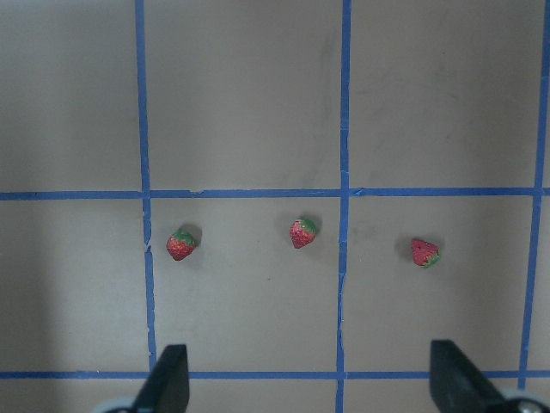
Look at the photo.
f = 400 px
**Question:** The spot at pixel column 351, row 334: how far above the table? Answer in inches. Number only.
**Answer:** 0.0

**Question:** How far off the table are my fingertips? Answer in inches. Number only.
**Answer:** 13.2

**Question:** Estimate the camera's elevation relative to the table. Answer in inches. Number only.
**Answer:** 19.1

